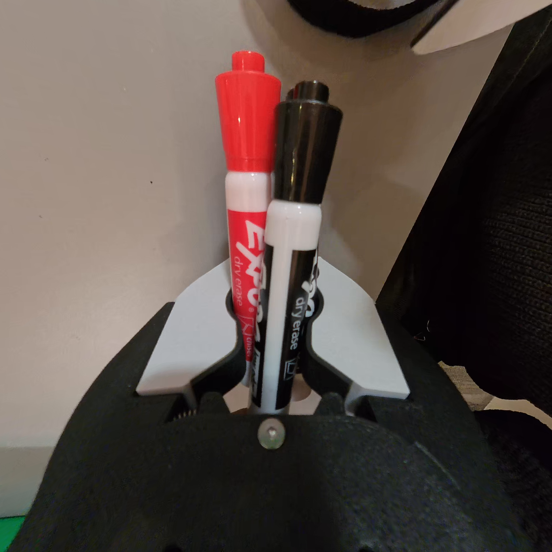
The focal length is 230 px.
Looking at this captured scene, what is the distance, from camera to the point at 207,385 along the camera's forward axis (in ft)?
0.218

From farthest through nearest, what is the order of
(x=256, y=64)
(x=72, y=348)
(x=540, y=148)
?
(x=540, y=148), (x=72, y=348), (x=256, y=64)

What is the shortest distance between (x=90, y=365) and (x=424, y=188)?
9.86 inches

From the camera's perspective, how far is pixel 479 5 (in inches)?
2.65

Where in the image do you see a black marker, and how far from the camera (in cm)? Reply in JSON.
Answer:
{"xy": [301, 215], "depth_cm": 6.4}

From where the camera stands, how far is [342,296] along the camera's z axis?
96 mm

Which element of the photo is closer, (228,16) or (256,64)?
(256,64)

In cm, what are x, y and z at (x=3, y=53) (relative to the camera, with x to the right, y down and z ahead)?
(-10.2, -8.3, 8.7)

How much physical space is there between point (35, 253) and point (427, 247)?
1.048 ft

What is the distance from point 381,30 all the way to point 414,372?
151 millimetres

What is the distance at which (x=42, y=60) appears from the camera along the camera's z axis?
0.296 ft

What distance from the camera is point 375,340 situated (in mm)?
77

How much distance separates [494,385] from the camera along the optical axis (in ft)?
0.714

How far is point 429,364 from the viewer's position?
0.069m

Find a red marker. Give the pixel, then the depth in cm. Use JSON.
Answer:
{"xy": [247, 179], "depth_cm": 7.1}

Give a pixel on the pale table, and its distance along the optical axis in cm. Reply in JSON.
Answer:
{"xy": [104, 209], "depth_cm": 11.7}

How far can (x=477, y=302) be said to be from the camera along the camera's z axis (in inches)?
8.15

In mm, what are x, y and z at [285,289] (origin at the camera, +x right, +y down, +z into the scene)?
(3, 4, 72)

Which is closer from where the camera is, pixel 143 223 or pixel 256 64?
pixel 256 64
